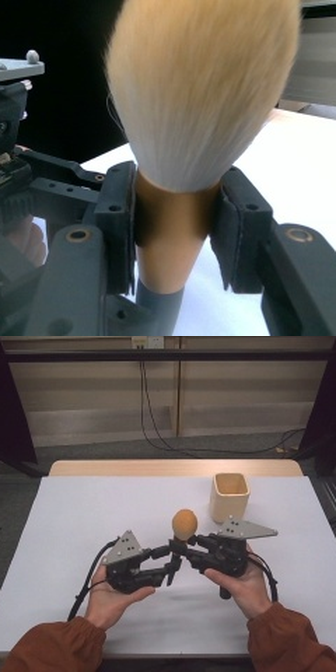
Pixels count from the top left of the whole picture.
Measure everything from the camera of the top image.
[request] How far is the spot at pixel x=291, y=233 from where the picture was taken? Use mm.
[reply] I'd estimate 74 mm.
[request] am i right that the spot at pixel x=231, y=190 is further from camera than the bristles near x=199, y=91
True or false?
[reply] true
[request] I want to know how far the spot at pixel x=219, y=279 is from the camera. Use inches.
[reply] About 10.2 in.
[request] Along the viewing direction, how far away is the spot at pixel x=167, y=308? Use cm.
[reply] 13.7 cm from the camera.
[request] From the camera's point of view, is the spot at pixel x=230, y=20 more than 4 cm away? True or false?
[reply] true
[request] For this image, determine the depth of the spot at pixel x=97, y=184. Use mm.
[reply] Depth: 171 mm.
